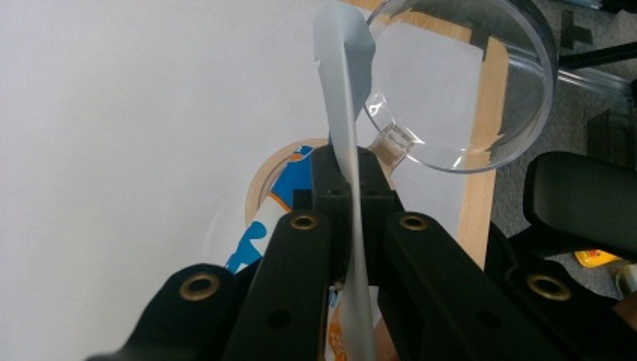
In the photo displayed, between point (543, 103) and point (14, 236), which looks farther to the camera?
point (14, 236)

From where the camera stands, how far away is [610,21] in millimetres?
1264

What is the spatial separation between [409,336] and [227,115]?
9.74 inches

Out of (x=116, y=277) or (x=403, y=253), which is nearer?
(x=403, y=253)

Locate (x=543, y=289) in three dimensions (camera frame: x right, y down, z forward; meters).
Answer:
(0.044, 0.021, 0.064)

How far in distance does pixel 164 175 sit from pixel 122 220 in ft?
0.145

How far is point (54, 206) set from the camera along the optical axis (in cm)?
23.9

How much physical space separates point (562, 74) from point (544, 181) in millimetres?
1140

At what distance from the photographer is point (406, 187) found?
276mm

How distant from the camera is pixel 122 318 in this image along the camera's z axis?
0.221 m

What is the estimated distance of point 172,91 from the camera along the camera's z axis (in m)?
0.279

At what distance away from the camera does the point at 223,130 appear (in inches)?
10.75

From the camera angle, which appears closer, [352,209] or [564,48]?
[352,209]

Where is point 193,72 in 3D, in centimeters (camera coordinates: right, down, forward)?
(-11.0, -9.5, 28.6)

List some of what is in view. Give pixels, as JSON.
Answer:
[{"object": "clear stemmed glass", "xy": [466, 83]}]

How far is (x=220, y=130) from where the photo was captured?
273 mm

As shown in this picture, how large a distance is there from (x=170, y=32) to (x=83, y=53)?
0.245 feet

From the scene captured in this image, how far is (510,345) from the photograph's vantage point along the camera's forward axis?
47 millimetres
